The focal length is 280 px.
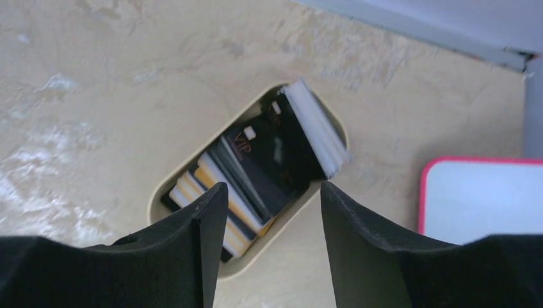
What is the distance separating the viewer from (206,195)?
0.12 metres

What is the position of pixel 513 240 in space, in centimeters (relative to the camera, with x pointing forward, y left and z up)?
(3.4, -2.9, -1.0)

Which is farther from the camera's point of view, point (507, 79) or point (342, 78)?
point (507, 79)

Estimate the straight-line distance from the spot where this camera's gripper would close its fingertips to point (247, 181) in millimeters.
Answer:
105

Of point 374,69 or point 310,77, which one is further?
point 374,69

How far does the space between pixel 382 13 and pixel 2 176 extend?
0.42m

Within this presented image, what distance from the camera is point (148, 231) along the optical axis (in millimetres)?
83

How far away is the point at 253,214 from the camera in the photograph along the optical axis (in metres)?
0.25

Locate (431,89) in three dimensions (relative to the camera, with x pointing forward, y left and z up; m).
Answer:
(0.348, -0.195, 0.087)

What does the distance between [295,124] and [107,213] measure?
0.19 metres

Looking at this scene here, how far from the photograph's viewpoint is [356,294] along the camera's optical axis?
0.09 meters

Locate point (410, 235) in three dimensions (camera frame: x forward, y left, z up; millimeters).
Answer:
(78, -38, -22)

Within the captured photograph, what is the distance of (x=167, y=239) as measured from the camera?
0.245 feet

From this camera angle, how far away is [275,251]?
0.933ft

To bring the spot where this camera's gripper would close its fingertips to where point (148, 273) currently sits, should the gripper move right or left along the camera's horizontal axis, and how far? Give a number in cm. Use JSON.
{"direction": "left", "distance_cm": 2.5}

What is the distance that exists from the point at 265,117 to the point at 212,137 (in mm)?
53

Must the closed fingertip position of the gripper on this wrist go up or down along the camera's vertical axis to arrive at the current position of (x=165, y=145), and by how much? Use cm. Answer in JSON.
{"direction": "up", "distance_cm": 2.7}

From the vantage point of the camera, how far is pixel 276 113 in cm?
25.4

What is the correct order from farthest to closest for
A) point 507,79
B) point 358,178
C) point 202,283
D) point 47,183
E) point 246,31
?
point 507,79, point 358,178, point 246,31, point 47,183, point 202,283

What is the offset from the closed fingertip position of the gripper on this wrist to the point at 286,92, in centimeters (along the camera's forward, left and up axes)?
(8.7, -1.0, 7.1)

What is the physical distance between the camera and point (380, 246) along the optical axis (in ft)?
0.22

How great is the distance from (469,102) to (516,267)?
40.8 cm

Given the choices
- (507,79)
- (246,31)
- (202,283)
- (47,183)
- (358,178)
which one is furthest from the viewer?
(507,79)

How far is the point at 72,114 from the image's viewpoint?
0.803ft

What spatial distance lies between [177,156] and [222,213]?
0.15m

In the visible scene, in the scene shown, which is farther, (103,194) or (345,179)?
(345,179)

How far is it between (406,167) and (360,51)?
0.15 meters
